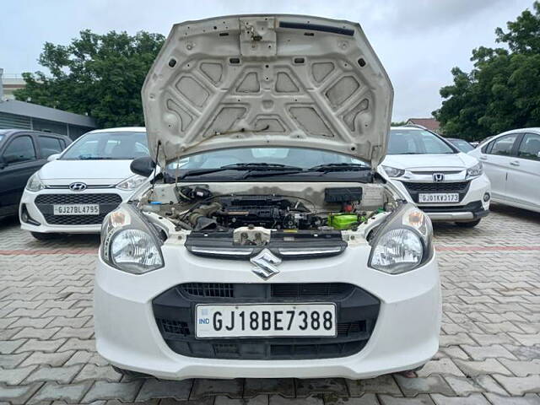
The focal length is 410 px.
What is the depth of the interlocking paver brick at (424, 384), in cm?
222.1
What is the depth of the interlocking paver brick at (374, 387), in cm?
222.5
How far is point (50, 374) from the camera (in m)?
2.359
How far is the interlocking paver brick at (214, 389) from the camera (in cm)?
220.1
